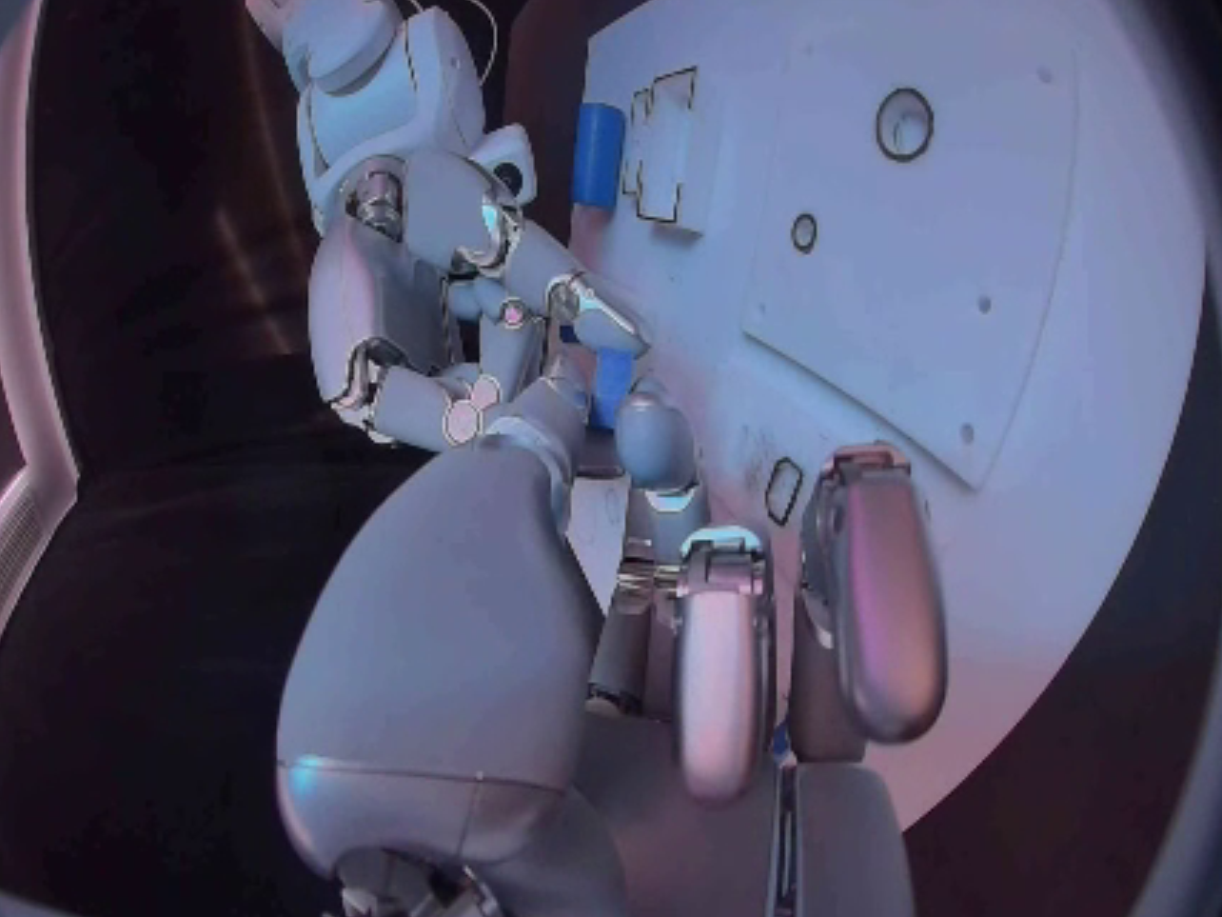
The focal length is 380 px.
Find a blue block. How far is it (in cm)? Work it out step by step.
Pixel: (598, 144)
Edges: (592, 208), (603, 106)
Size in the image = √((603 − 592)² + (208 − 106)²) = 103 px
True size ≈ 6.0 cm
Distance from the camera = focal length × true size ÷ size in the image = 380 × 6.0 ÷ 103 = 22.1 cm
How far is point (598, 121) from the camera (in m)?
0.214
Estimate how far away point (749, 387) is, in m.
0.165
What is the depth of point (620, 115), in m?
0.216
